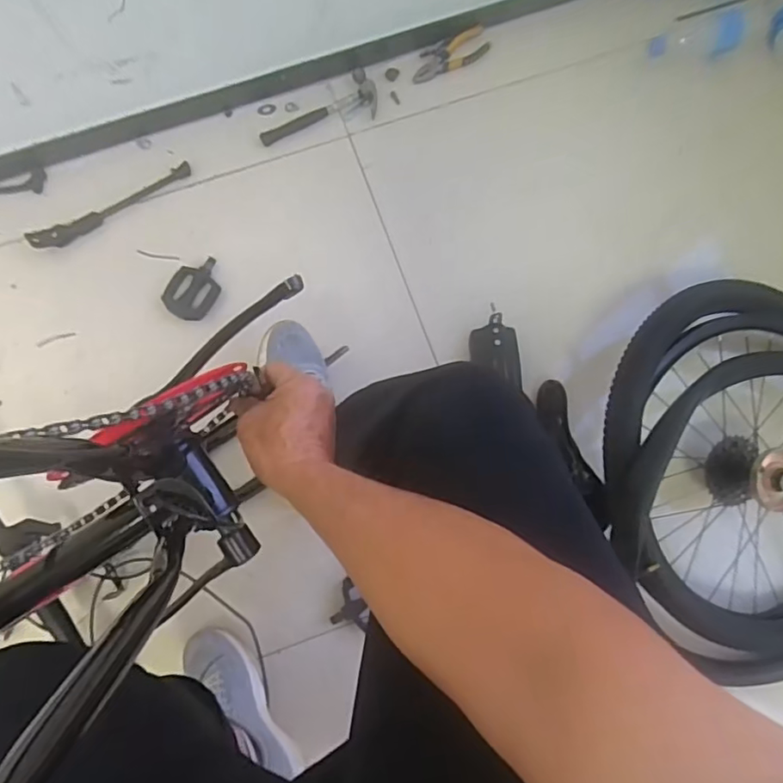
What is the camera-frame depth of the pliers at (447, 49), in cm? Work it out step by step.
Edge pixels: (412, 80), (490, 42)
True size parallel to the image plane ≈ 15.9 cm
Size in pixels = √((490 − 412)² + (80 − 42)²) = 87 px
Focal length ≈ 560 px
Depth = focal length × true size / size in pixels = 560 × 15.9 / 87 = 102.3 cm
